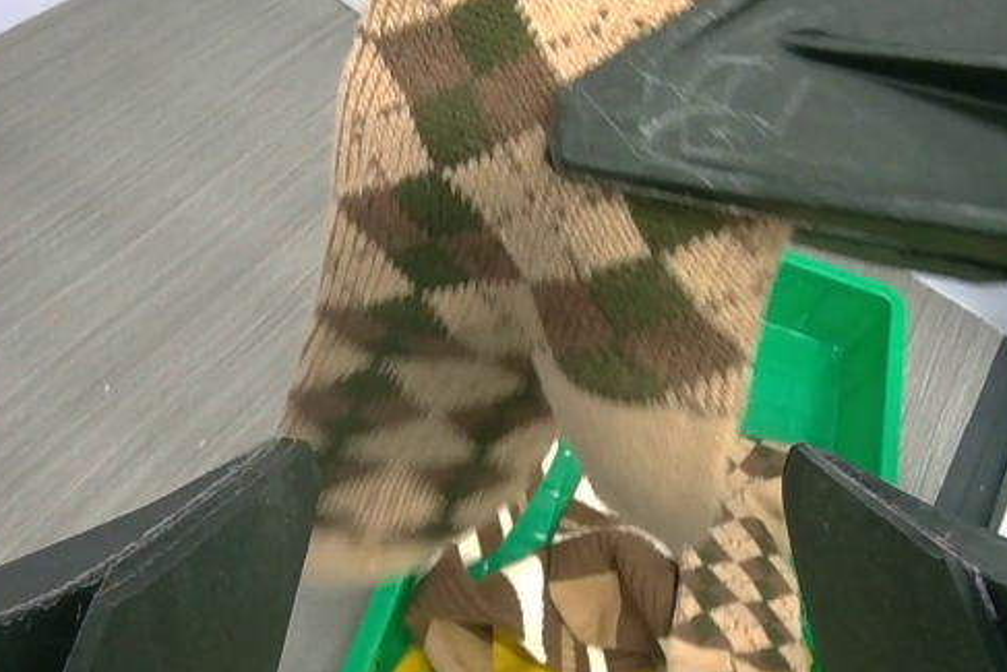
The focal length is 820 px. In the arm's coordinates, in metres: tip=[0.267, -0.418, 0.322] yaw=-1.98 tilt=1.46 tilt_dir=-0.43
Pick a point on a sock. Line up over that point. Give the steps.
Sock: pixel (495, 292)
Where the gripper would land: (550, 463)
Offset right in the image ≈ -0.013 m
Offset up in the image ≈ 0.020 m
Image right, in the arm's axes = (cos(yaw), sin(yaw)) = (cos(-1.98), sin(-1.98)) = (-0.398, -0.917)
Image up, in the arm's axes = (-sin(yaw), cos(yaw)) = (0.917, -0.398)
Move = offset right × image right + offset up × image up = -0.013 × (-0.398, -0.917) + 0.020 × (0.917, -0.398) = (0.024, 0.004) m
Target = tip + move = (0.267, -0.418) + (0.024, 0.004) = (0.291, -0.414) m
Distance to move = √(0.024² + 0.004²) = 0.024 m
Already lined up (within 0.02 m)? 0.024 ≥ 0.02, so no
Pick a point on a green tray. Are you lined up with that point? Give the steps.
Green tray: pixel (826, 389)
Where the gripper would land: (550, 463)
Offset right in the image ≈ 0.234 m
Offset up in the image ≈ 0.217 m
Image right, in the arm's axes = (cos(yaw), sin(yaw)) = (cos(-1.98), sin(-1.98)) = (-0.398, -0.917)
Image up, in the arm's axes = (-sin(yaw), cos(yaw)) = (0.917, -0.398)
Move = offset right × image right + offset up × image up = 0.234 × (-0.398, -0.917) + 0.217 × (0.917, -0.398) = (0.106, -0.301) m
Target = tip + move = (0.267, -0.418) + (0.106, -0.301) = (0.373, -0.719) m
Distance to move = √(0.106² + (-0.301)²) = 0.319 m
Lined up (within 0.02 m)? 0.319 ≥ 0.02, so no
